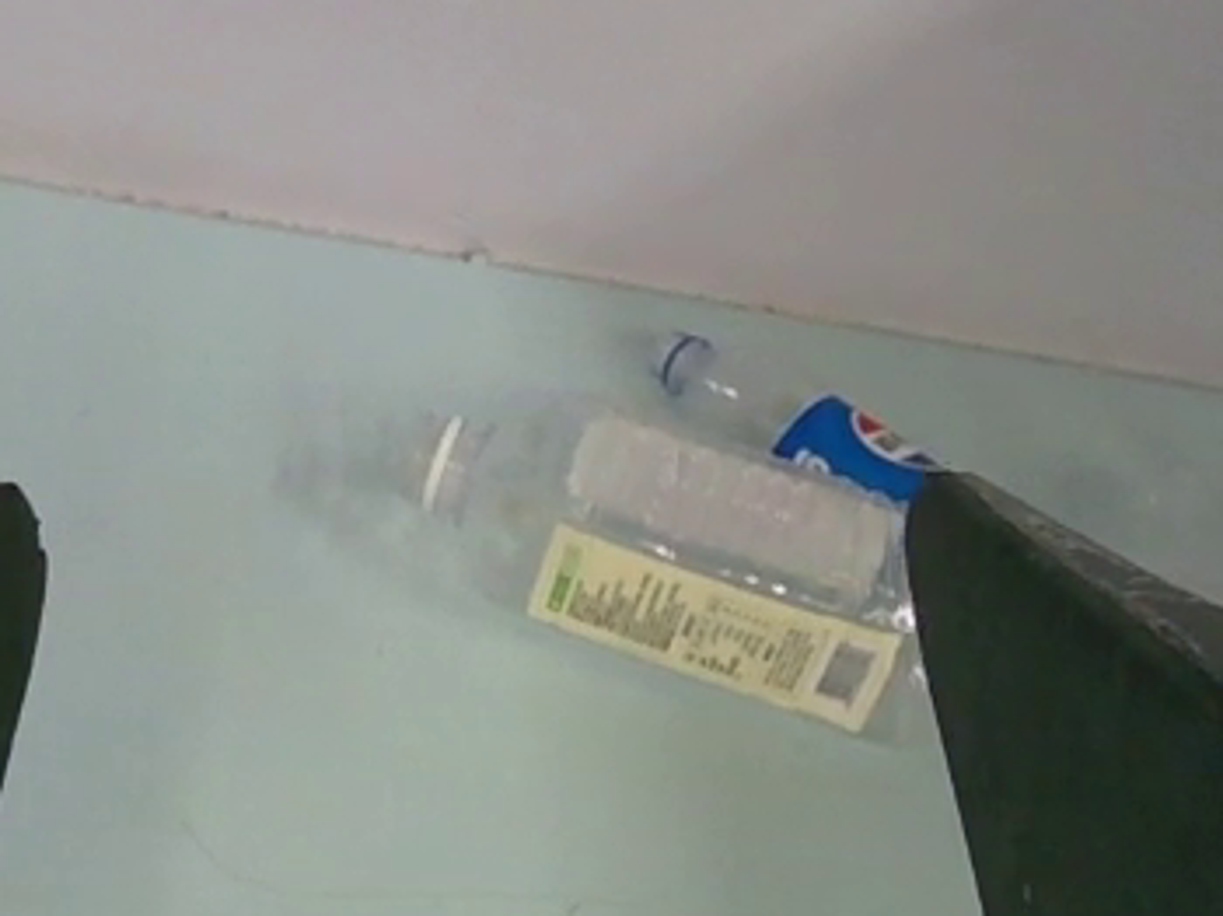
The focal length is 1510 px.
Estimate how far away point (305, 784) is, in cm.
52.8
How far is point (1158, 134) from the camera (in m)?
0.829
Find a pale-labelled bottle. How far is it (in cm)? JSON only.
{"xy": [676, 568], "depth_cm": 56.8}
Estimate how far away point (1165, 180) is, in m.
0.847
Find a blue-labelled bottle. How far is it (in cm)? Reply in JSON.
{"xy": [840, 428], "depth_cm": 68.5}
